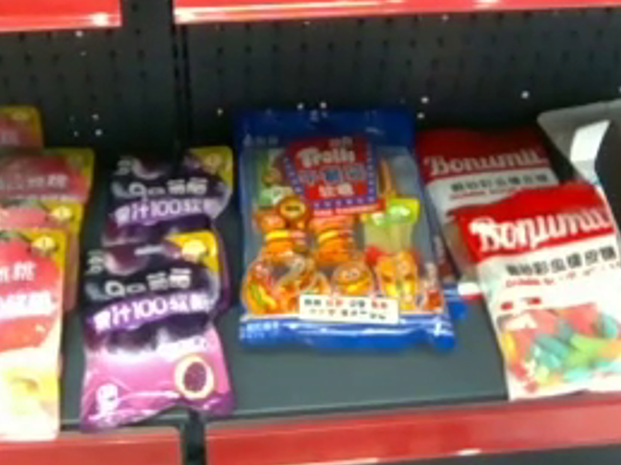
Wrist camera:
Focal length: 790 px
In this image, the depth of the point at 80,281 is roughly 63 centimetres.
Along the camera's viewing axis, the point at 320,8 is 27 centimetres out.
From the look of it, the point at 231,262 is 65 centimetres from the camera.
The z-distance from the camera to the point at 413,80 is 74 centimetres.
The camera sees the point at 483,197 at a depth of 69 centimetres.
Measured from the camera, the point at 173,171 is 69 centimetres away.
From the viewpoint of this photo, the point at 540,190 is 69 centimetres away.
